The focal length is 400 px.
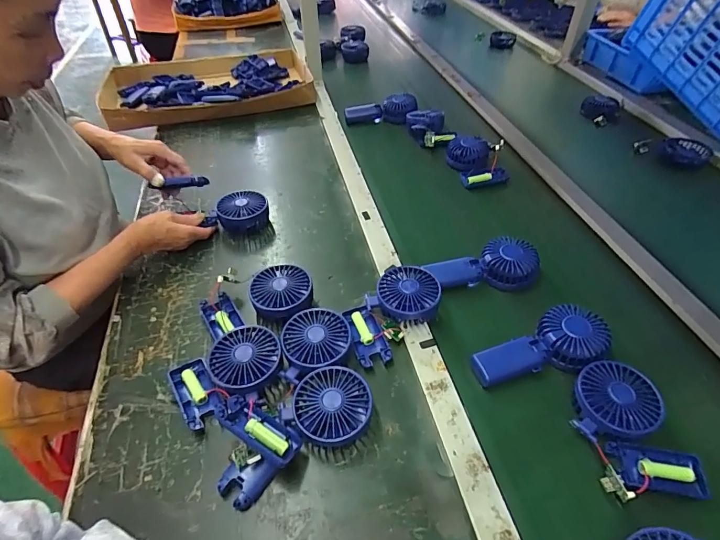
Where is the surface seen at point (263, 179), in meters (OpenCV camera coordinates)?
(-0.194, -0.182, 0.813)

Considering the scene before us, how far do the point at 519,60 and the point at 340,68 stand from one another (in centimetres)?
59.2

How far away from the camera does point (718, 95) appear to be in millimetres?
828

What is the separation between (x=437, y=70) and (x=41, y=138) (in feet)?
3.166

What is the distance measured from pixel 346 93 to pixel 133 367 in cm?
107.2

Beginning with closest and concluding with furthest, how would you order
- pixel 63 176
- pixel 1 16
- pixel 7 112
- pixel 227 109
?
pixel 1 16 → pixel 7 112 → pixel 63 176 → pixel 227 109

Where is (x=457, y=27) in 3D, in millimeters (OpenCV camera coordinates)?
(400, -998, 1659)

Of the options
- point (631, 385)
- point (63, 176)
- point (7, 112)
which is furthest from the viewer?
point (63, 176)

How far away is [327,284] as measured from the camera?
2.045 feet

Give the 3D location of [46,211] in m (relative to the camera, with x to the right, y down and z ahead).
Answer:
(-0.417, -0.079, 0.537)

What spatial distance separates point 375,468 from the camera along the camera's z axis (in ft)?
1.434

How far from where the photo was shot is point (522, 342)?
0.522 metres

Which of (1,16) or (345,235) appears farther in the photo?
(345,235)

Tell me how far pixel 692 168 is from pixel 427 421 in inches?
31.61

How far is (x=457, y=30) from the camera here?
5.482 feet

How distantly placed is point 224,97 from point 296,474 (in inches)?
33.31

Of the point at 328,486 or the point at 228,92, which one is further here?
the point at 228,92

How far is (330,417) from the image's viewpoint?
0.438m

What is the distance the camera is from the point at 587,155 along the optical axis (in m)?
0.981

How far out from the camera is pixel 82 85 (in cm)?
228.9

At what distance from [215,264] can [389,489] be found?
0.425 meters

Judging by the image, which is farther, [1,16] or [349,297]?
[349,297]

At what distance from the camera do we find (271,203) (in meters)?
0.744
